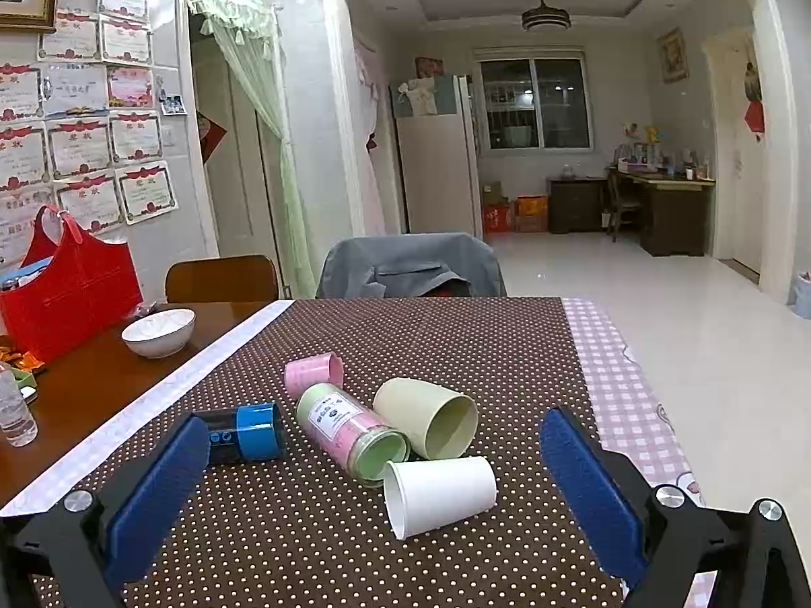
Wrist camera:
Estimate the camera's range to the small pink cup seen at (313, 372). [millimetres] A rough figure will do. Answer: 542 mm
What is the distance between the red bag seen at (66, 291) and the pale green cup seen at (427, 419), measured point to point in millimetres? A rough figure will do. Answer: 948 mm
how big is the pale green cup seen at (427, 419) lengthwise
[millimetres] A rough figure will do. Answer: 119 mm
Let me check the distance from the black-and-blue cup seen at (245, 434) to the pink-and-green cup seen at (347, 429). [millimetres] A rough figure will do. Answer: 118 mm
